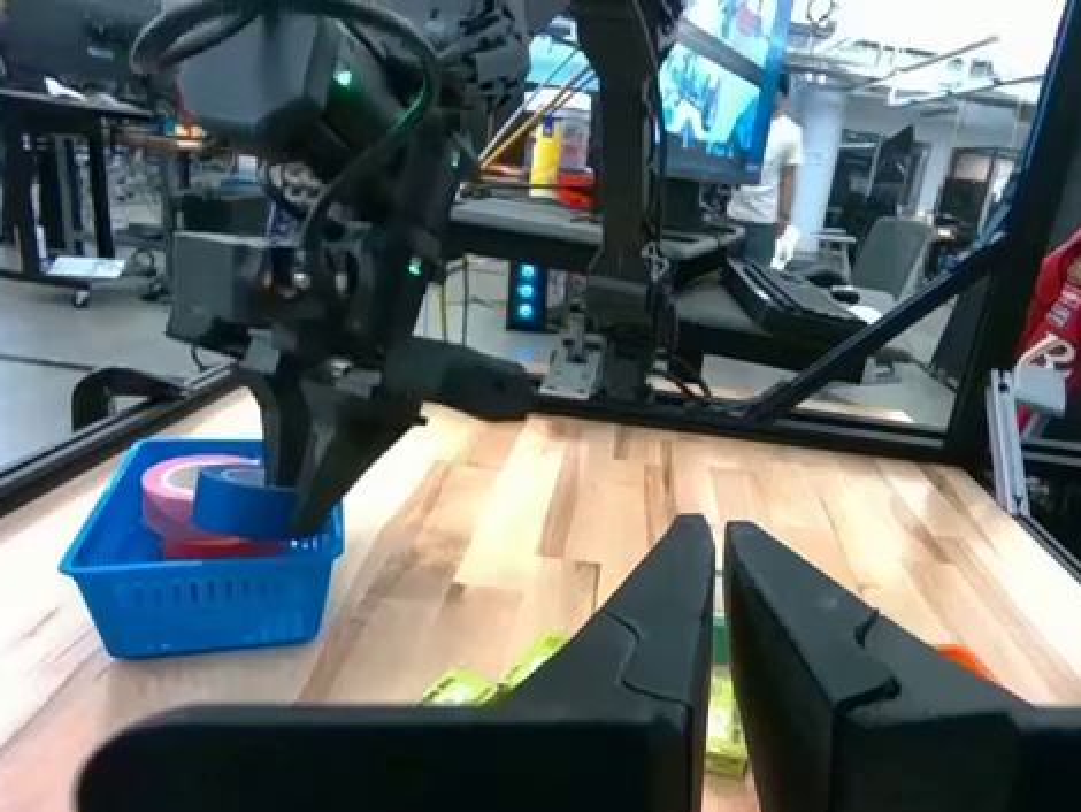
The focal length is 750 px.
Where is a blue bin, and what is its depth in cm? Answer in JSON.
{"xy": [171, 608], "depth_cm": 35.6}
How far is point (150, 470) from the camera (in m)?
0.439
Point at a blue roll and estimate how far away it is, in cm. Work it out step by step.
Position in the image: (242, 507)
Edge pixels: (197, 493), (295, 509)
Span in pixels = √((295 - 197)² + (509 - 493)²) = 99 px
Physical span ≈ 4.6 cm
Depth = focal length × physical span / span in pixels = 750 × 4.6 / 99 = 34.8 cm
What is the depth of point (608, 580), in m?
0.521
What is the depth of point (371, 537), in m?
0.531
